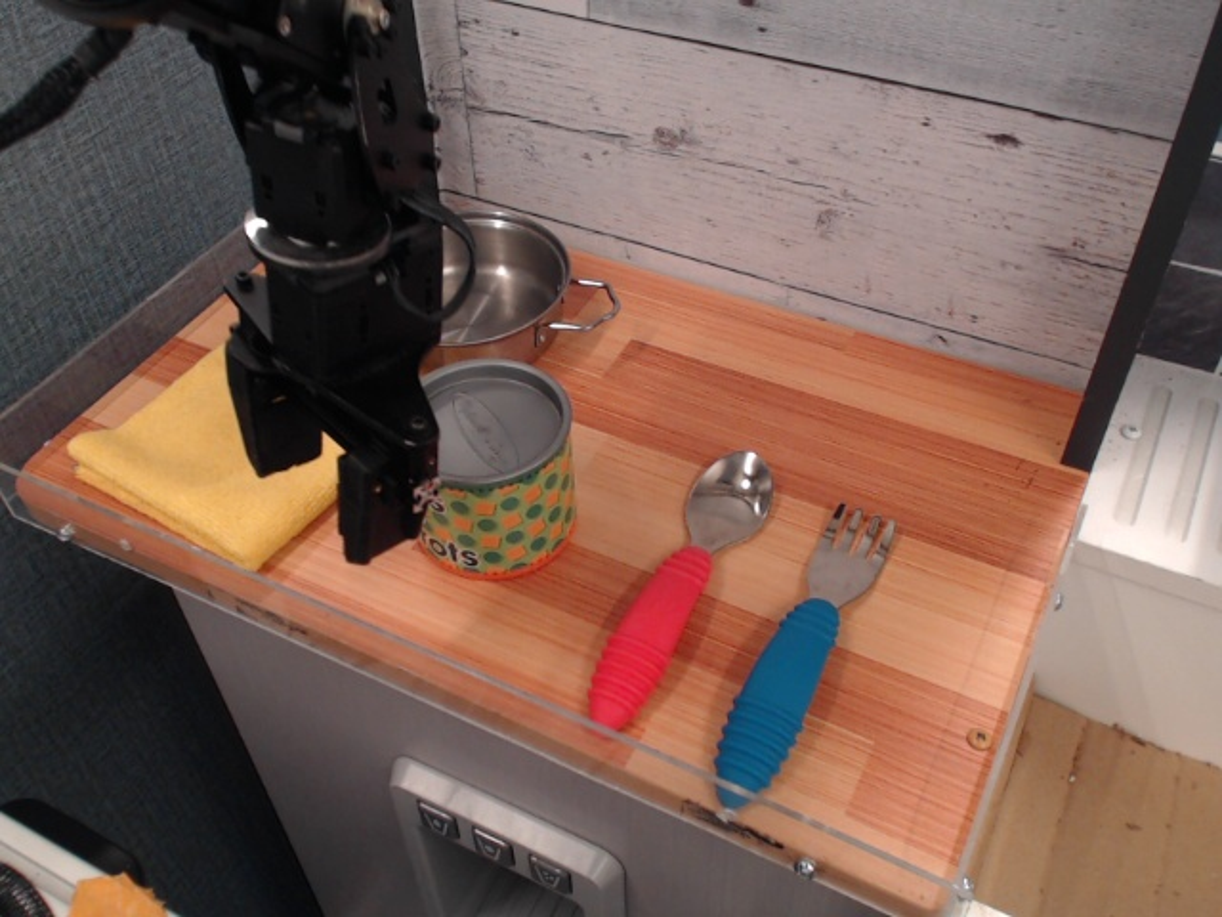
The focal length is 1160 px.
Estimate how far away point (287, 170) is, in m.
0.31
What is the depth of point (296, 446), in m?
0.41
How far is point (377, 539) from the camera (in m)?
0.38
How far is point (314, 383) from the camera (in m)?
0.35
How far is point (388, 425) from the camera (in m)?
0.34
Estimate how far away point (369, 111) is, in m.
0.29
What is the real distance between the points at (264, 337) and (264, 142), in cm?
7.5
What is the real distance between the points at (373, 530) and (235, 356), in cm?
7.6
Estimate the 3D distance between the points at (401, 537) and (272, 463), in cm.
5.9
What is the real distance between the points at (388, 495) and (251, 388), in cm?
6.7
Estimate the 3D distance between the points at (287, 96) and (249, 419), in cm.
11.8
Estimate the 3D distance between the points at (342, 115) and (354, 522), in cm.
12.3
